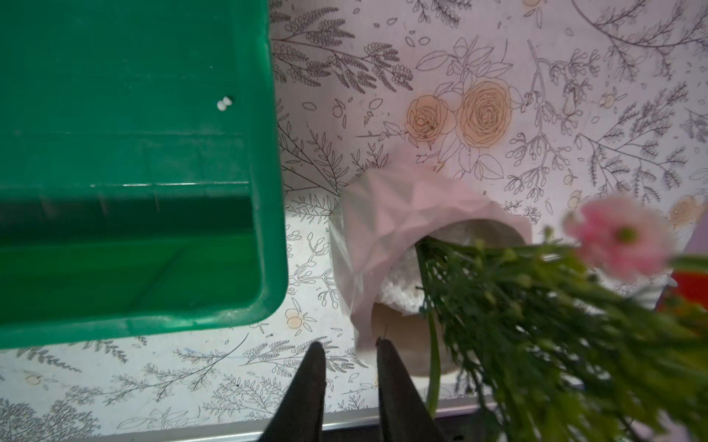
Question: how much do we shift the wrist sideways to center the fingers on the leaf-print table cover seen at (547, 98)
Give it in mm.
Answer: right by 133 mm

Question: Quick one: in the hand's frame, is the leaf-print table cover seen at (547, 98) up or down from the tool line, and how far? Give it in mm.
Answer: up by 80 mm

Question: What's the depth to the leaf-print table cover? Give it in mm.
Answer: 169 mm

